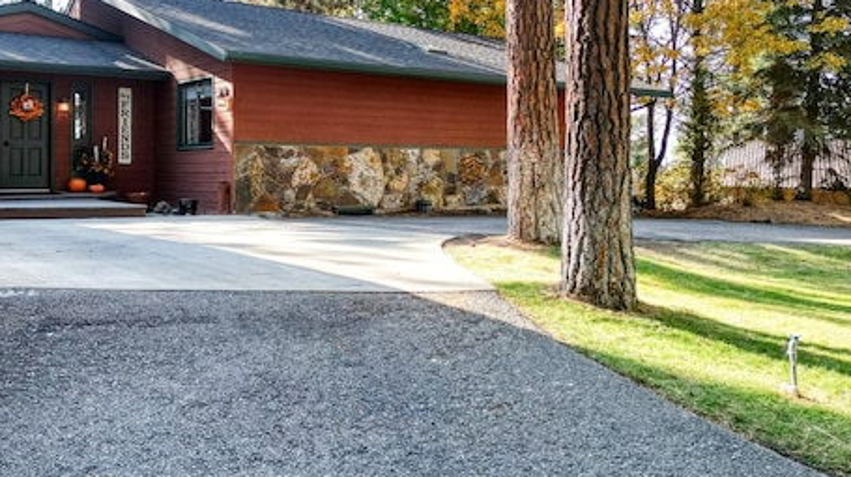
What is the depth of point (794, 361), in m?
3.494
